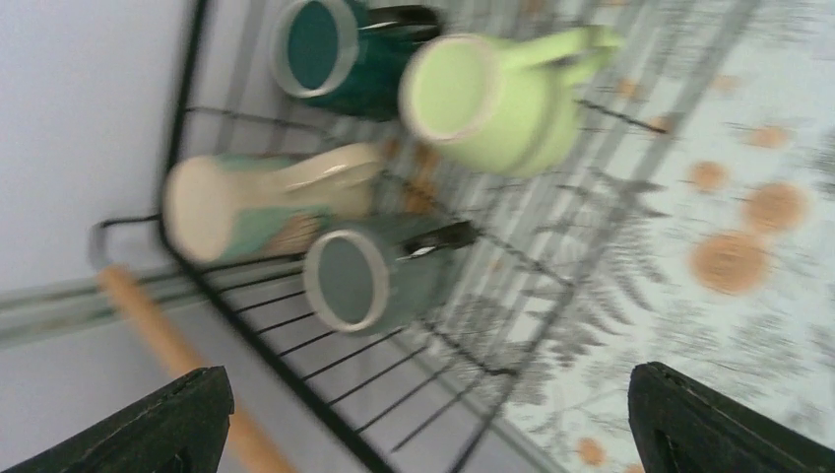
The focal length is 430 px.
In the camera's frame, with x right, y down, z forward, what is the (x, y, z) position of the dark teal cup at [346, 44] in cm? [-4.9, -12.7, 28.4]
